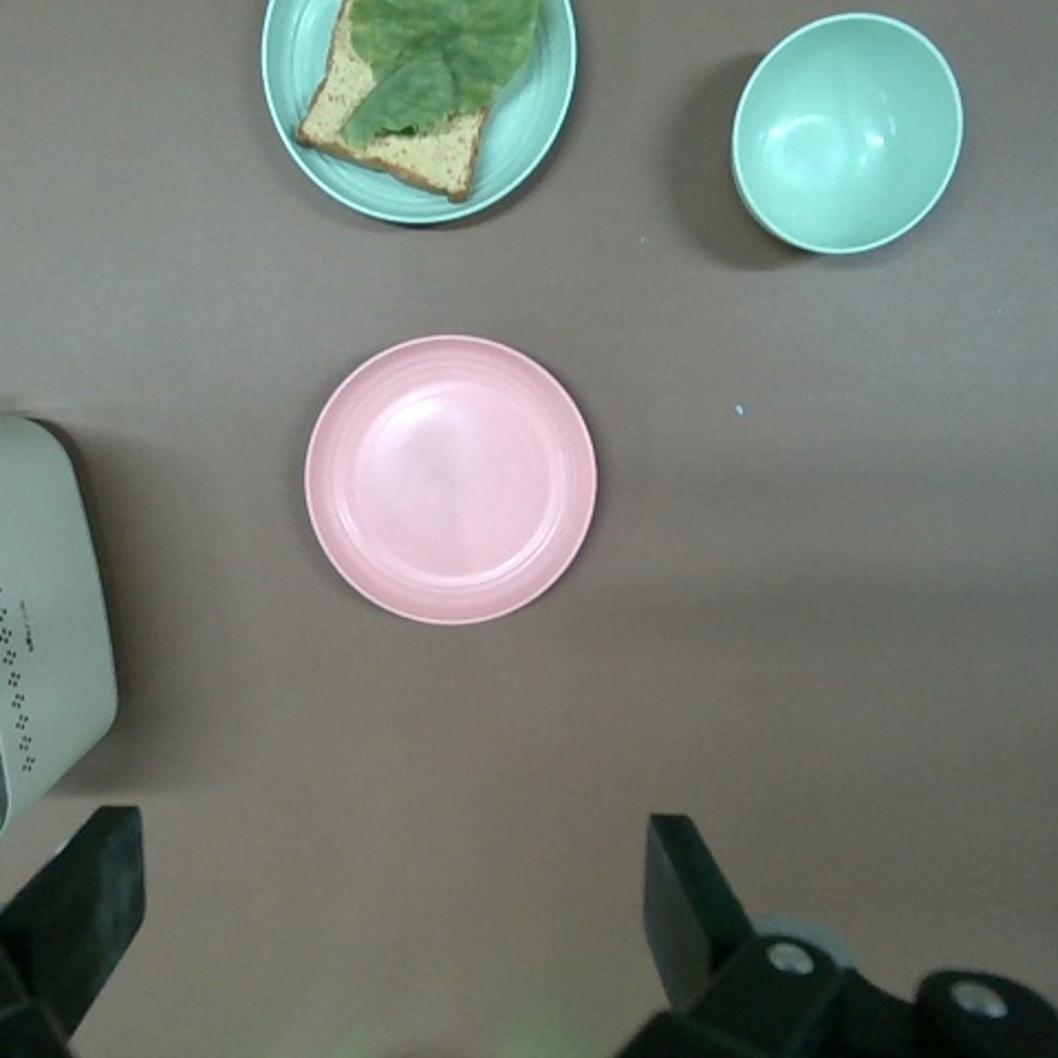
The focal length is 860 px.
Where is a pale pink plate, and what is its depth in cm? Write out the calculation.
Location: (452, 477)
Edge pixels: (305, 480), (596, 480)
Size in the image = 596 − 305 = 291 px
Physical size ≈ 19.9 cm
Depth = focal length × physical size ÷ size in the image = 860 × 19.9 ÷ 291 = 58.8 cm
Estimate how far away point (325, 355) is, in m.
0.589
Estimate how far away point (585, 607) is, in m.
0.614
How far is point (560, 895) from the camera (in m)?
0.656
